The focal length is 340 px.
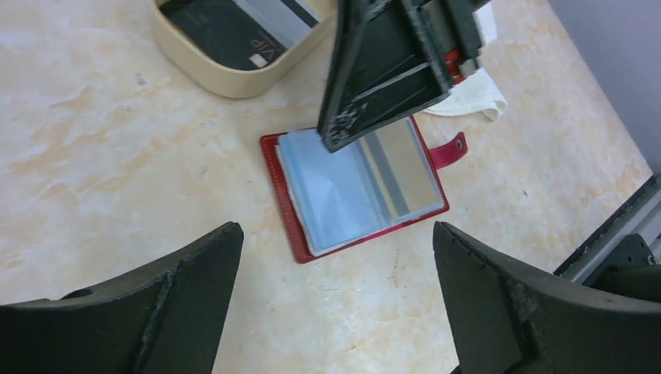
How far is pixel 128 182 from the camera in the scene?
0.222 meters

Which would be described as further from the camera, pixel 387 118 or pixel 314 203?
pixel 314 203

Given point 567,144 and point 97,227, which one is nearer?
point 97,227

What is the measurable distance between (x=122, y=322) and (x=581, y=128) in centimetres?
56.0

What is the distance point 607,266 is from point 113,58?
20.76 inches

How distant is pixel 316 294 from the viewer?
25.1 cm

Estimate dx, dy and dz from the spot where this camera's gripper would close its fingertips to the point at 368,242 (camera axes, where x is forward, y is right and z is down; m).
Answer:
(0.131, 0.027, 0.027)

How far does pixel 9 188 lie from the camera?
197 mm

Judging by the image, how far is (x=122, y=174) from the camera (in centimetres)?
22.2

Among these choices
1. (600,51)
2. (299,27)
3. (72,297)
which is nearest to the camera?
(72,297)

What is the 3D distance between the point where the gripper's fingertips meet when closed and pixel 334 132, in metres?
0.079

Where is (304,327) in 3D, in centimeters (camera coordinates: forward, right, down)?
(24.0, -2.3, 10.1)

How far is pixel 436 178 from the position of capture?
322mm

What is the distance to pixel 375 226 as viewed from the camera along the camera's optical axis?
277 mm

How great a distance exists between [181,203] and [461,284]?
0.628 ft

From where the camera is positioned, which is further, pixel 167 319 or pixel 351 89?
pixel 351 89

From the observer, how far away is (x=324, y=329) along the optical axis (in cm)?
24.5

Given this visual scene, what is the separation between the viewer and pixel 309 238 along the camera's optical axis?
0.819ft

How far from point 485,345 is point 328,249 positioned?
0.166 meters

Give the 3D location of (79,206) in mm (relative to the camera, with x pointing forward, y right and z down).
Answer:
(208, -160, 12)

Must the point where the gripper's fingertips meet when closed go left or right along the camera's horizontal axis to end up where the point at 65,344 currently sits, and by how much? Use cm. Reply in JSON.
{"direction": "left", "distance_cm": 4.4}

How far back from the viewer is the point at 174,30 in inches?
9.04

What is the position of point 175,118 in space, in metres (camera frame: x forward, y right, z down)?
(0.247, -0.118, -0.051)

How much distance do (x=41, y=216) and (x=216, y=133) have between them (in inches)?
4.63

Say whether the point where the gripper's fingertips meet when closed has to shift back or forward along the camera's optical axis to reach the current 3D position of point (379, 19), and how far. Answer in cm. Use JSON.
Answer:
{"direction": "forward", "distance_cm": 2.4}

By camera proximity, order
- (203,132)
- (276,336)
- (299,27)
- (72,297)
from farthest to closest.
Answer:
(299,27)
(203,132)
(276,336)
(72,297)

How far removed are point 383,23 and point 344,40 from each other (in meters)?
0.029
